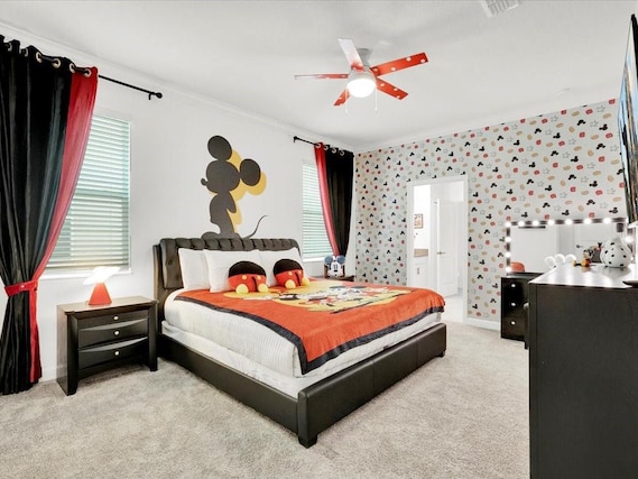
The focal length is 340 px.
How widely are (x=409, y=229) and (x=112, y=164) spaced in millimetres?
4076

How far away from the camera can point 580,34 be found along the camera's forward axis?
2.63 meters

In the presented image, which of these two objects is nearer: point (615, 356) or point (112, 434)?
point (615, 356)

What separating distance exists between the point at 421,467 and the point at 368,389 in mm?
643

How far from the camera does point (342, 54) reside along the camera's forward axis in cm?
297

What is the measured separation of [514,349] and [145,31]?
4.59 metres

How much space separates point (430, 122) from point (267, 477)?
4.50 m

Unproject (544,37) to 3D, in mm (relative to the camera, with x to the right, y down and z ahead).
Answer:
(1812, -1620, 2689)

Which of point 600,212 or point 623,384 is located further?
point 600,212

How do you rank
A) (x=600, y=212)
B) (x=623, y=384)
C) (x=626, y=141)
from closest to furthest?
(x=623, y=384)
(x=626, y=141)
(x=600, y=212)

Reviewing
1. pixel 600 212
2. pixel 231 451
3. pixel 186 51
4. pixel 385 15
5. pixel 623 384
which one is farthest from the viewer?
pixel 600 212

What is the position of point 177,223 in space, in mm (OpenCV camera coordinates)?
(-1544, -171, 3769)

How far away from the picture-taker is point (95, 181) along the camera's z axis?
322cm

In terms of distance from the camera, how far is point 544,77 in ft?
11.1

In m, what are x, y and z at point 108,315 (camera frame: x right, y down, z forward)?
(-1.71, 0.62, 2.81)

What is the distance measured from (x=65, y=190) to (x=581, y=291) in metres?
3.55

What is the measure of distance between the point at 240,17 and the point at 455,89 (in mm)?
2350

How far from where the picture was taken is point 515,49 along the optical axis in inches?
113

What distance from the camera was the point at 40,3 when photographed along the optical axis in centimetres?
243

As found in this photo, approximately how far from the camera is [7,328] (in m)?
2.64

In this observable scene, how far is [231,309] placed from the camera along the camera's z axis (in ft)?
8.61

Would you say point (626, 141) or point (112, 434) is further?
point (112, 434)

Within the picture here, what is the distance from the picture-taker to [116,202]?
3354 mm
